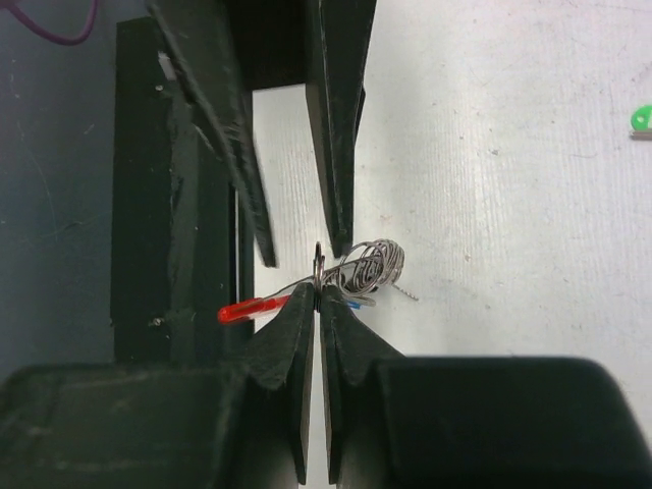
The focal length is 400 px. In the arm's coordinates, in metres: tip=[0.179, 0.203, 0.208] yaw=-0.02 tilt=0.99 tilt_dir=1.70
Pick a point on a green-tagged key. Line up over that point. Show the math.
Green-tagged key: at (642, 117)
Going straight down, the gripper lands at: (370, 289)
Offset right in the picture ~ 0.221 m
Offset up in the picture ~ 0.138 m
Picture right, in the arm's axes = (cos(yaw), sin(yaw)) = (cos(-0.02), sin(-0.02)) = (1.000, -0.020)
Picture up, in the arm's axes = (-sin(yaw), cos(yaw)) = (0.020, 1.000)
Move = offset right * picture right + offset up * picture up = 0.221 * (1.000, -0.020) + 0.138 * (0.020, 1.000) = (0.224, 0.134) m
Target = tip + move = (0.179, 0.203) + (0.224, 0.134) = (0.403, 0.337) m
Distance to move = sqrt(0.224**2 + 0.134**2) = 0.261 m
Already lined up (within 0.02 m)? 0.261 >= 0.02, so no
